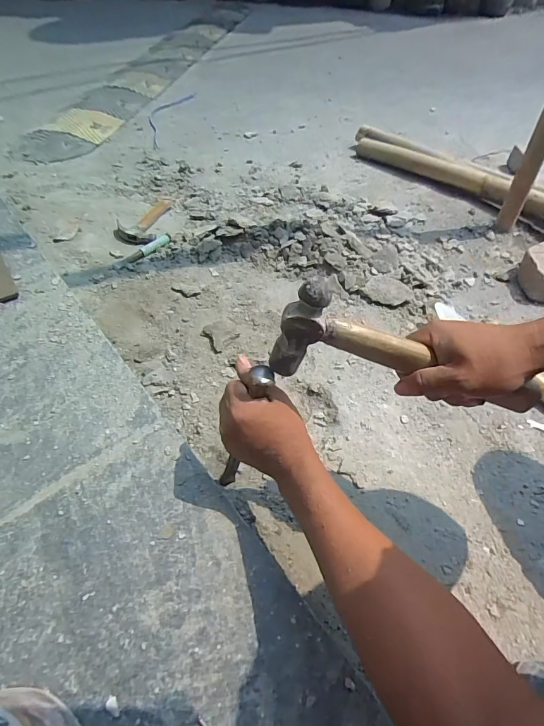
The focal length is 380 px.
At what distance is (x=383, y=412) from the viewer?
607mm

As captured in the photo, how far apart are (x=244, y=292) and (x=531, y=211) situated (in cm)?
93.0

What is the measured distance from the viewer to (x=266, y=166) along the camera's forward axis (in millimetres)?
1392

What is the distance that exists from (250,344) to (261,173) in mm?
908

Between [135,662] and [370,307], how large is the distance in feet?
2.292

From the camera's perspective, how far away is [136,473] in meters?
0.455

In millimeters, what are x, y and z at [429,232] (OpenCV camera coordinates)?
(454, -376, 1105)

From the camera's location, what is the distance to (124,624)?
360mm

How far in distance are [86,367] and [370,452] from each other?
1.402ft

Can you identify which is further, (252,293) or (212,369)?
(252,293)

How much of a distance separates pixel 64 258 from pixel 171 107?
4.396 ft

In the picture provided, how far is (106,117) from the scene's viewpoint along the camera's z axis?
1.741 metres

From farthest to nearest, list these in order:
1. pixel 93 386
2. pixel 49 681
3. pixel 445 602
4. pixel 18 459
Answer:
pixel 93 386 → pixel 18 459 → pixel 49 681 → pixel 445 602

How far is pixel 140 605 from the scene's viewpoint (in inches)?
14.58

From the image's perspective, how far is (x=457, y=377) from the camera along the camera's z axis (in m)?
0.314

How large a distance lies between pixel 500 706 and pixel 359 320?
0.636 m

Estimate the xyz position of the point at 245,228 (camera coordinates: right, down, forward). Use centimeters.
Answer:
(-6.4, -32.5, 92.5)

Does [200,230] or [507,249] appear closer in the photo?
[200,230]

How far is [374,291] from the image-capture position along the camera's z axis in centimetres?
82.2

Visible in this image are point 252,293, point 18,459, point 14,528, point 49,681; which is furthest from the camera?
point 252,293

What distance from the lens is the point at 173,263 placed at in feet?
2.910

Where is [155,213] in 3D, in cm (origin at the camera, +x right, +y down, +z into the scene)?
(-31.5, -40.4, 103.7)

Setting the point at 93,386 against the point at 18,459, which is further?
the point at 93,386
